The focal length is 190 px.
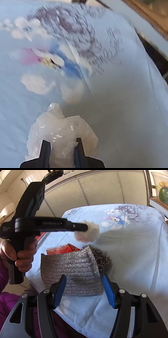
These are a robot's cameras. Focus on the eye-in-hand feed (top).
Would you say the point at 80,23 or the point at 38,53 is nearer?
the point at 38,53

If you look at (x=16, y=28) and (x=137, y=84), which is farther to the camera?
(x=137, y=84)

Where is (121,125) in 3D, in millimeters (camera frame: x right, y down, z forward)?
(45, 49, 226)

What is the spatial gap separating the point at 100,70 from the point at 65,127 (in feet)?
0.509

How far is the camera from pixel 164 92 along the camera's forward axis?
0.298 m

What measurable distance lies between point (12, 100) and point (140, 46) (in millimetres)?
247

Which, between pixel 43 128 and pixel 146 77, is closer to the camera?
pixel 43 128

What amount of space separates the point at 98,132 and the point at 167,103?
0.144m

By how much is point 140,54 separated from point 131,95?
0.317 feet

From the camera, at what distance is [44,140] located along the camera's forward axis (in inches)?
4.53

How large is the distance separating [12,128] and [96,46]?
0.186 meters

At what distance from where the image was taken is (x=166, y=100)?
28.9cm

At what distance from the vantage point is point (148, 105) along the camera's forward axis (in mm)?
268

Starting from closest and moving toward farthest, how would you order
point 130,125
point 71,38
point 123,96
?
point 130,125
point 123,96
point 71,38

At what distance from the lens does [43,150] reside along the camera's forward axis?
10.3 cm

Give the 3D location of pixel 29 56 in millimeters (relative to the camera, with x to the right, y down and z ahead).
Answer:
(-65, -33, 226)

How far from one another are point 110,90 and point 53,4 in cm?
16.4

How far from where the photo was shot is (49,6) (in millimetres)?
284

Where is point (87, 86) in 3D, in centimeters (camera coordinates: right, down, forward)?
(0.5, 0.3, 23.9)

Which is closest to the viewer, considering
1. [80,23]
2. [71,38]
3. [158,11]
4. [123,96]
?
[123,96]

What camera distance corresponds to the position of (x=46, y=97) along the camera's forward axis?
20.3 cm

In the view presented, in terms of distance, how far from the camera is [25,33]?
0.247 m

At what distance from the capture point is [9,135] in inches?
6.31
